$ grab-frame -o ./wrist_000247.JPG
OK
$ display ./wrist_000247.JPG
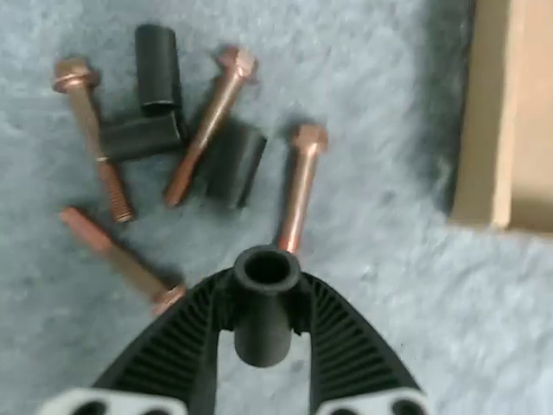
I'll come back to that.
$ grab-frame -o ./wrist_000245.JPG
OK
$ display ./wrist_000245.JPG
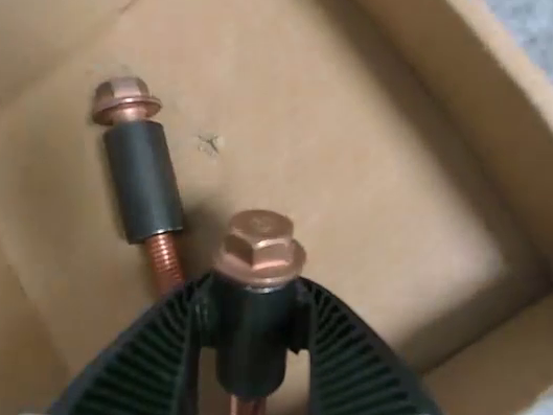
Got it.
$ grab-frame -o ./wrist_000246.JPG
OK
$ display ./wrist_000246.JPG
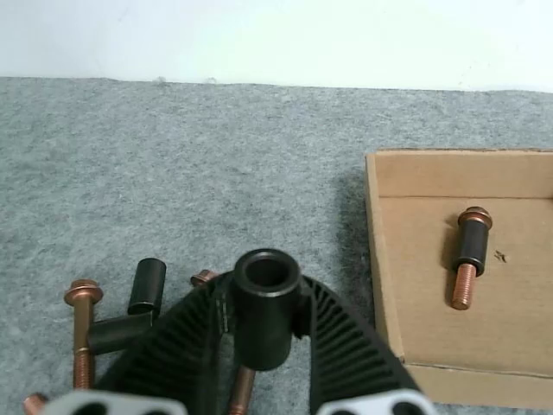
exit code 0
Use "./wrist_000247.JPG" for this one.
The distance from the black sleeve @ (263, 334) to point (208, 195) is 7.2cm.
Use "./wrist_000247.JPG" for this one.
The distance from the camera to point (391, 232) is 17.3cm.
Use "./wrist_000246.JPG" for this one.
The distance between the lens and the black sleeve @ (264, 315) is 11.1cm.
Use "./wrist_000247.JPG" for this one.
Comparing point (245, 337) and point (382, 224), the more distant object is point (382, 224).
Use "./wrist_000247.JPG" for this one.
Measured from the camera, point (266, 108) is 17.7cm away.
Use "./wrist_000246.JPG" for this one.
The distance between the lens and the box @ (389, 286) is 19.0cm.
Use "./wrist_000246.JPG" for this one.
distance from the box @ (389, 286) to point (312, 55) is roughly 30.9cm
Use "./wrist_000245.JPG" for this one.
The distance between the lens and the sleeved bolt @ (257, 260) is 10.0cm.
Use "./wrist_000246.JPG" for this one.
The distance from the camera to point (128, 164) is 34.6cm.
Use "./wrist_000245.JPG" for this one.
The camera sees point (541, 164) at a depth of 10.6cm.
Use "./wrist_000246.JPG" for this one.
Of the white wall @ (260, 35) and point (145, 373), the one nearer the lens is point (145, 373).
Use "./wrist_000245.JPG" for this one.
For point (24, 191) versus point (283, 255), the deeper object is point (24, 191).
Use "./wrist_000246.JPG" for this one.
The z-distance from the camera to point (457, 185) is 28.1cm.
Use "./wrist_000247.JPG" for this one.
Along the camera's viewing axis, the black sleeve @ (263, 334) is 11.6cm out.
